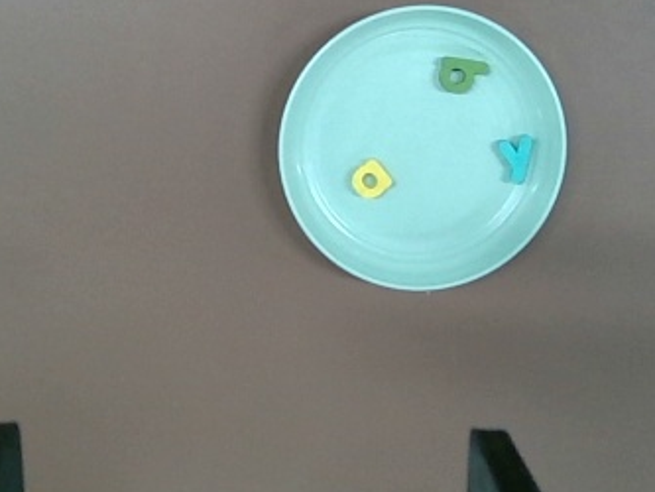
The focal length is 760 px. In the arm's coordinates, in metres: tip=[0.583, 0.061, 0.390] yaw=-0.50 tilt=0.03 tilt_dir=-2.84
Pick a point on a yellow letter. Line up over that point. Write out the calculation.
Yellow letter: at (372, 178)
Spot straight below the gripper: (291, 180)
Error right in the image ~ 0.058 m
Error up in the image ~ 0.000 m
Image right, in the arm's axes = (cos(yaw), sin(yaw)) = (cos(-0.50), sin(-0.50)) = (0.878, -0.479)
Image up, in the arm's axes = (-sin(yaw), cos(yaw)) = (0.479, 0.878)
Move = error right * image right + error up * image up = 0.058 * (0.878, -0.479) + 0.000 * (0.479, 0.878) = (0.051, -0.028) m
New position = tip + move = (0.583, 0.061) + (0.051, -0.028) = (0.634, 0.033) m
Distance to move = sqrt(0.051**2 + (-0.028)**2) = 0.058 m
Lined up before moving (within 0.02 m)? 0.058 >= 0.02, so no
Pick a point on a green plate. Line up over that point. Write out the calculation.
Green plate: at (425, 225)
Spot straight below the gripper: (291, 180)
Error right in the image ~ 0.097 m
Error up in the image ~ -0.035 m
Image right, in the arm's axes = (cos(yaw), sin(yaw)) = (cos(-0.50), sin(-0.50)) = (0.878, -0.479)
Image up, in the arm's axes = (-sin(yaw), cos(yaw)) = (0.479, 0.878)
Move = error right * image right + error up * image up = 0.097 * (0.878, -0.479) + (-0.035) * (0.479, 0.878) = (0.068, -0.077) m
New position = tip + move = (0.583, 0.061) + (0.068, -0.077) = (0.651, -0.016) m
Distance to move = sqrt(0.068**2 + (-0.077)**2) = 0.103 m
Lined up before moving (within 0.02 m)? 0.103 >= 0.02, so no
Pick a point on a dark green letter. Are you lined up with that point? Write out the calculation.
Dark green letter: at (461, 75)
Spot straight below the gripper: (291, 180)
Error right in the image ~ 0.120 m
Error up in the image ~ 0.072 m
Image right, in the arm's axes = (cos(yaw), sin(yaw)) = (cos(-0.50), sin(-0.50)) = (0.878, -0.479)
Image up, in the arm's axes = (-sin(yaw), cos(yaw)) = (0.479, 0.878)
Move = error right * image right + error up * image up = 0.120 * (0.878, -0.479) + 0.072 * (0.479, 0.878) = (0.140, 0.006) m
New position = tip + move = (0.583, 0.061) + (0.140, 0.006) = (0.723, 0.067) m
Distance to move = sqrt(0.140**2 + 0.006**2) = 0.140 m
Lined up (within 0.02 m)? 0.140 >= 0.02, so no
